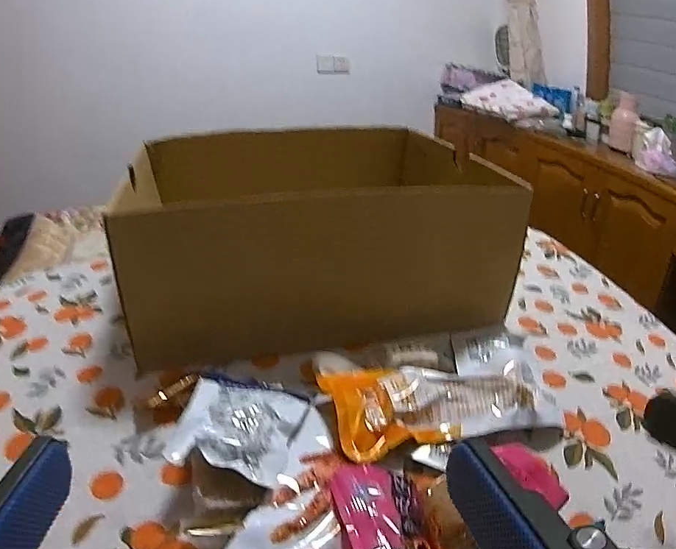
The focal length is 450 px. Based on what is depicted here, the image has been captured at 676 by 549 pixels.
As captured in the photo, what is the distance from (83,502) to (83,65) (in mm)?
2061

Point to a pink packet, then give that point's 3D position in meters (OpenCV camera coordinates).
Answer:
[385,540], at (0.025, 0.114, 0.172)

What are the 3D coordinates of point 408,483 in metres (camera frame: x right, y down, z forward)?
(0.038, 0.102, 0.205)

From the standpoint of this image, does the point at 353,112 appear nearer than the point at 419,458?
No

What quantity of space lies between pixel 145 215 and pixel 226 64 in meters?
1.93

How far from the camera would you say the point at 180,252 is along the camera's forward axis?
0.26 m

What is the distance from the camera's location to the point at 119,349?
1.039 feet

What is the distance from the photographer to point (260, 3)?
180.3 centimetres

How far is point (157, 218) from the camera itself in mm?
246

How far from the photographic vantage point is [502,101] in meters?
1.85

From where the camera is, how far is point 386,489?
198mm

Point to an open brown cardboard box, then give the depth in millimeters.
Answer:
(314, 263), 291 millimeters

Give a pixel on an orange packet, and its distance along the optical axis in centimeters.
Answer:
[370, 414], 23.8 centimeters

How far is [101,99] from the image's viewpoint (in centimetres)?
175.3

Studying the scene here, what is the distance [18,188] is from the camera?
5.797 ft

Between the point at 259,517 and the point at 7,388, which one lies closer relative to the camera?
the point at 259,517

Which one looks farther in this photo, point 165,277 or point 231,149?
point 231,149

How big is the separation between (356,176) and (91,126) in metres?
1.80

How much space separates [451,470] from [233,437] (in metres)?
0.13

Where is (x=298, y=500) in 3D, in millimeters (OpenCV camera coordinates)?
(-16, 105, 192)
